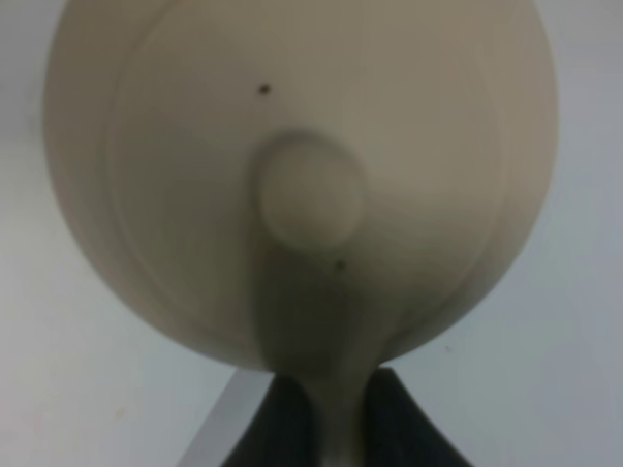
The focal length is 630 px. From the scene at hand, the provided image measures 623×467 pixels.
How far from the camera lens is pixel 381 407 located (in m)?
0.100

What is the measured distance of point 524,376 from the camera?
274 mm

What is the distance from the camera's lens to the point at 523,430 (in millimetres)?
291

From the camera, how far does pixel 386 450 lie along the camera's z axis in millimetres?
93

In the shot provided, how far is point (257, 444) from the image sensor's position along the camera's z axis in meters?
0.090

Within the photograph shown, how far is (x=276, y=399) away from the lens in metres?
0.103

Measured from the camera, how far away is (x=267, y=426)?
9.5cm

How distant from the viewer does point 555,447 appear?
297 millimetres

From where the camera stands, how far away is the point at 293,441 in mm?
93
